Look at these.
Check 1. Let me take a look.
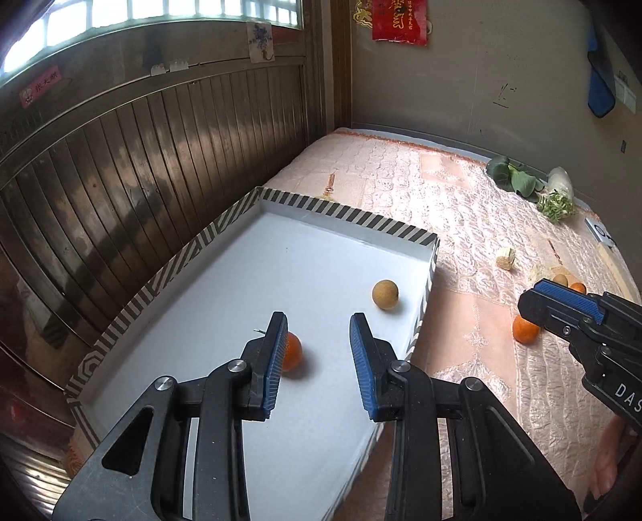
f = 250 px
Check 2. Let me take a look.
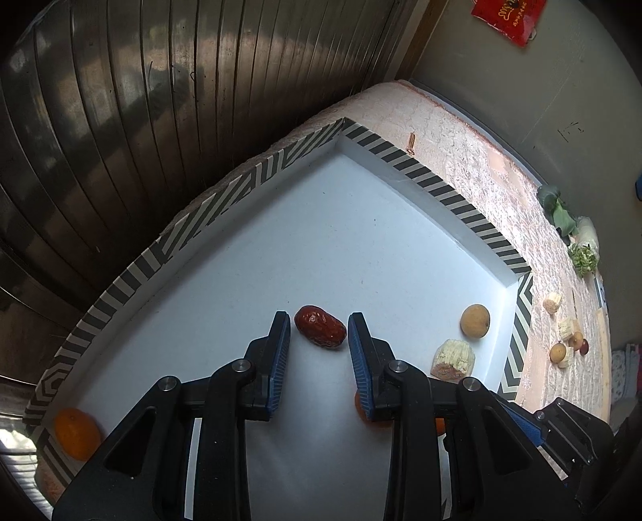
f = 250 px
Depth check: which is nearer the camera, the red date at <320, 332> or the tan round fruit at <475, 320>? the red date
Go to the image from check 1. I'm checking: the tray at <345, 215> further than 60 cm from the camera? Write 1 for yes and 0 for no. 0
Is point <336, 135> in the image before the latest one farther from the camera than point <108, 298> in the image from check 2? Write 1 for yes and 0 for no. 1
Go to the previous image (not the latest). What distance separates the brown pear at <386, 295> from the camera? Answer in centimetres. 20 cm
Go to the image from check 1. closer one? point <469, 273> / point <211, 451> point <211, 451>
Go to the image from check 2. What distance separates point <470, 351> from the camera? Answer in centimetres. 12 cm
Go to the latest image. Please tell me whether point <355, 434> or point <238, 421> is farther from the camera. point <355, 434>
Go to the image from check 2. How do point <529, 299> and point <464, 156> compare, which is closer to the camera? point <529, 299>
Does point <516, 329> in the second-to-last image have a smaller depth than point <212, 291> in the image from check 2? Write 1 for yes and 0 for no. 0
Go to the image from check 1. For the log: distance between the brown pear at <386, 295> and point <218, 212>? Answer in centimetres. 30 cm
